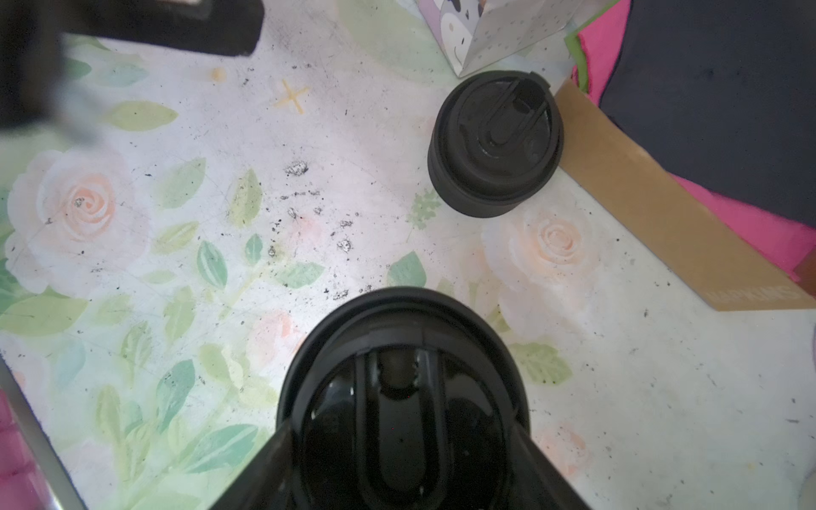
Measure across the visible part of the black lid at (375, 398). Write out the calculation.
Physical size ≈ 10.2 cm
Opposite edges: (280, 398), (525, 398)
Size in pixels = 525 − 280 = 245 px
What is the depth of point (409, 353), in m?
0.104
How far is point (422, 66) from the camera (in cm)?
24.1
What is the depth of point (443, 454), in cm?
9.1
